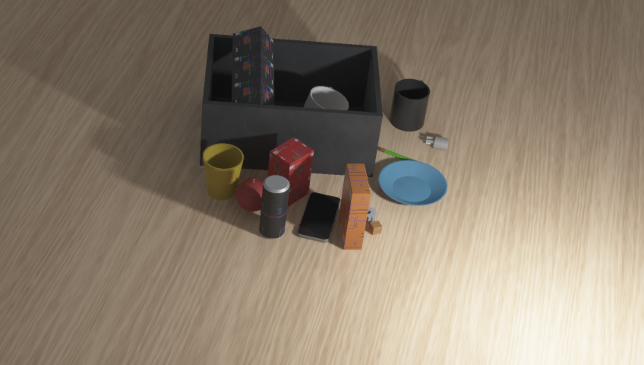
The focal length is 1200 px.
Distance between the box at (292, 167) and the mug at (409, 105) please
A rough figure will do. Write numbers in words.
thirty-nine centimetres
Depth reading at the box at (292, 167)? A rough figure will do. Write numbers in words.
two hundred forty-seven centimetres
Length of the straight line joining the plug at (438, 142) and the spot at pixel (545, 93)? A rough figure will do. Write numbers in words.
thirty-nine centimetres
Camera distance of the mug at (409, 105)? A rough figure will do. Write numbers in words.
two hundred seventy-three centimetres
Quick one: depth of the cup at (222, 169)? A rough figure will do. Write numbers in words.
two hundred forty-six centimetres
From where this photo was taken, how far away is the spot at pixel (545, 93)? A rough figure will do. Write numbers in words.
two hundred ninety-five centimetres
Please determine how far apart the cup at (222, 169) and the spot at pixel (359, 124) are. A rough figure will do. Write numbers in words.
thirty-one centimetres
